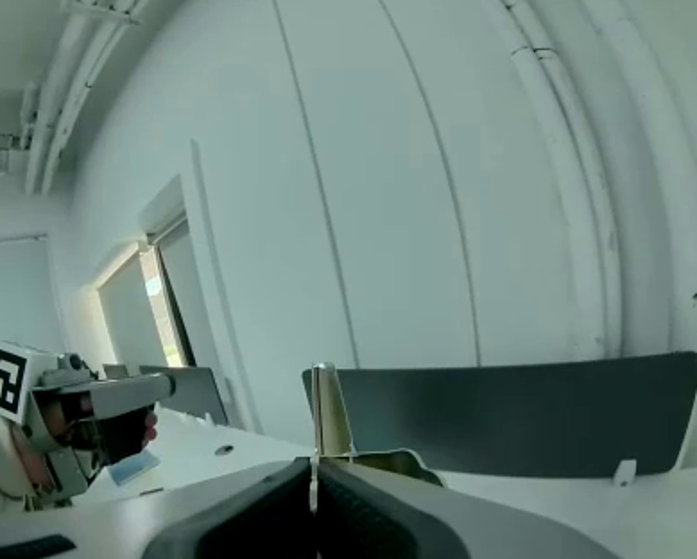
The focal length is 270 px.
Operator: Estimate the distance between the camera and pixel (212, 271). Report lengths in m. Format: JSON
Robot: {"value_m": 0.887}
Operator: Can you see whether pixel (97, 276) or pixel (273, 108) is farther from the camera? Format: JSON
Robot: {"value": "pixel (97, 276)"}
Operator: What is the distance between the camera and pixel (172, 429)? Report lengths in m. Format: JSON
Robot: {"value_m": 0.854}
Operator: Can you tell if pixel (103, 214) is closer to the camera than pixel (516, 210)? Format: JSON
Robot: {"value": false}
Operator: From where this photo was taken, how far away is pixel (495, 126)? Report lengths in m. Format: JSON
Robot: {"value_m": 0.513}
Operator: Pixel (212, 271) and pixel (172, 429): distance? Report lengths in m. Format: JSON
Robot: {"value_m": 0.683}
